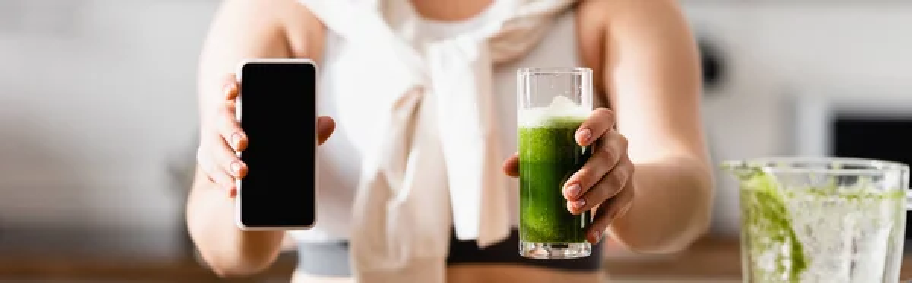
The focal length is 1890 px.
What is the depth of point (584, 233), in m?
1.614
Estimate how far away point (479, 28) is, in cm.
186.4
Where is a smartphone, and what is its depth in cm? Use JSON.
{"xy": [277, 145], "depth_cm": 164.1}
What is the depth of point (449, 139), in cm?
183.9
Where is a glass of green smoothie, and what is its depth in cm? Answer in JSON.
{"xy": [551, 160], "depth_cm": 158.9}
